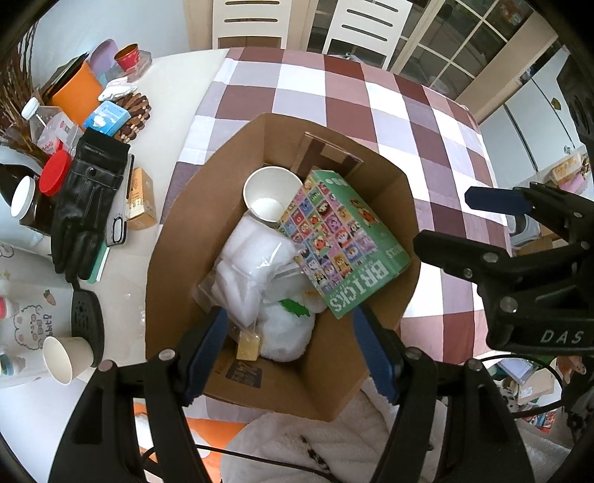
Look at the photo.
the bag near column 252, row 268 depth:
20.1 cm
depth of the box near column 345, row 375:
16.3 cm
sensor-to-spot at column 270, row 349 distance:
23.5 cm
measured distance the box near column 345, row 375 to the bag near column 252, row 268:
12.3 cm
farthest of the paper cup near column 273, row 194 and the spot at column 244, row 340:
the paper cup near column 273, row 194
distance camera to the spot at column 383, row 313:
17.5 cm
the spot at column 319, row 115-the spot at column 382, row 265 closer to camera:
the spot at column 382, row 265
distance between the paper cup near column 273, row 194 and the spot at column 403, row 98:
48.0 cm
